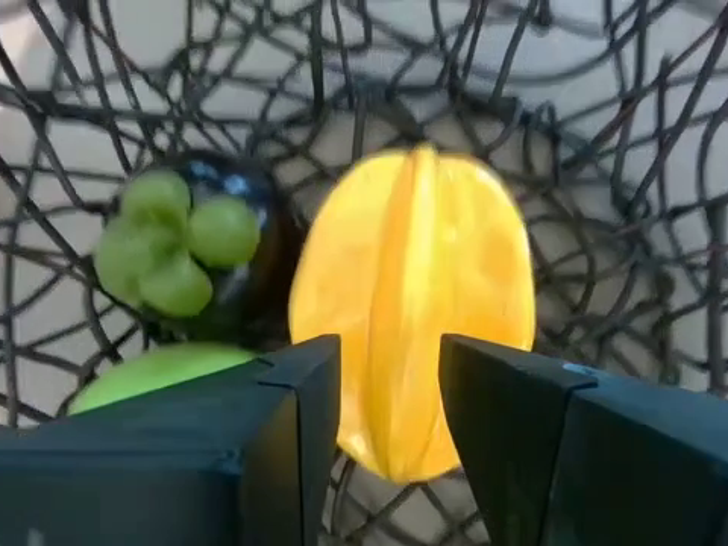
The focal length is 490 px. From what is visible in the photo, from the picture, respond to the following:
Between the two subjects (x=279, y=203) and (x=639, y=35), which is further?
(x=639, y=35)

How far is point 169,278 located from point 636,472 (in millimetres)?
124

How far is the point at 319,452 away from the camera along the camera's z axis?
7.7cm

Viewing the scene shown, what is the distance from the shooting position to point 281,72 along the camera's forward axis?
203mm

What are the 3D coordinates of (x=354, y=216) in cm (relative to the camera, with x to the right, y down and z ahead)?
(-0.3, -1.7, 14.8)

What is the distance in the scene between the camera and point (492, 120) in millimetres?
206

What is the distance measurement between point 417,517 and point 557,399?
0.155m

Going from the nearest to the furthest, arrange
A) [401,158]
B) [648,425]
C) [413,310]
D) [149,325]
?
[648,425], [413,310], [401,158], [149,325]

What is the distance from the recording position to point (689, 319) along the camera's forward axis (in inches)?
7.59

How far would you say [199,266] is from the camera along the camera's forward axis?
0.469 ft

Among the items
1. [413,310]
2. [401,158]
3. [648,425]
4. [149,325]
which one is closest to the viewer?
[648,425]

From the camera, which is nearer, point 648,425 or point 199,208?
point 648,425

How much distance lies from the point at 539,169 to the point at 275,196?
11.2cm

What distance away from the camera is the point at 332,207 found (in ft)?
0.497

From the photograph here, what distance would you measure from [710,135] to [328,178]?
0.148 metres

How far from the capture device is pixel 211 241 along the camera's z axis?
0.458 ft

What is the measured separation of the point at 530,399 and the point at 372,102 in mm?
166

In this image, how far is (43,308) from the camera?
210mm

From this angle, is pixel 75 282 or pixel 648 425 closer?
pixel 648 425

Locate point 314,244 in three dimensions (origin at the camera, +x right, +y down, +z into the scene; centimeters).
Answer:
(-1.5, -0.9, 15.0)

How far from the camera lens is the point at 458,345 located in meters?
0.095

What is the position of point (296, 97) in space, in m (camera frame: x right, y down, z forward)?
(-0.028, -0.073, 0.204)

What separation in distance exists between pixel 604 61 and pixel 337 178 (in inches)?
4.63
